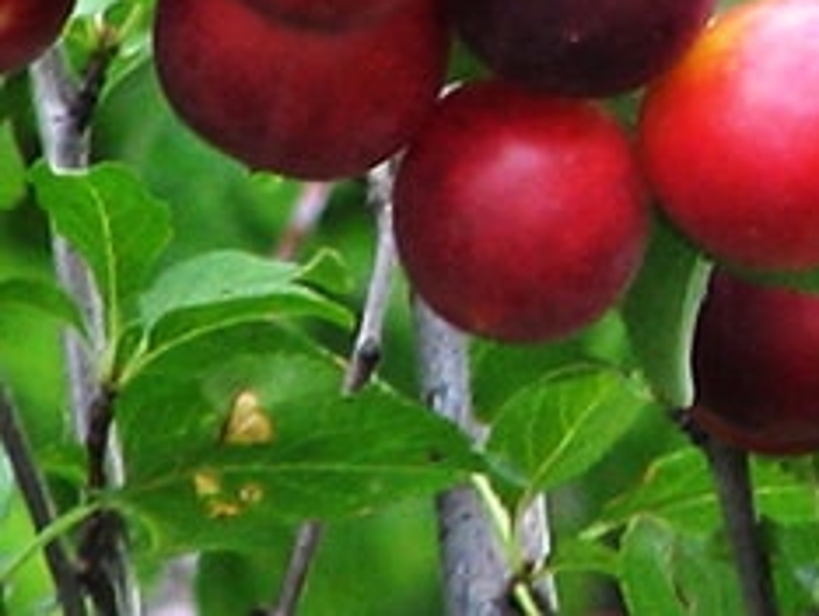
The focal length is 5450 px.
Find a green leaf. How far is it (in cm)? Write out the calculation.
Location: (271, 442)
Edge pixels: (124, 439), (467, 442)
Apparent size = sqrt((467 - 124)^2 + (442 - 439)^2) = 343 px
Physical size ≈ 4.2 cm
Depth = focal length * physical size / apparent size = 5450 * 4.2 / 343 = 66.7 cm
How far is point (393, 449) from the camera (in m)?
0.664
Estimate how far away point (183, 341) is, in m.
0.728
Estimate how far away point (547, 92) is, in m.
0.555
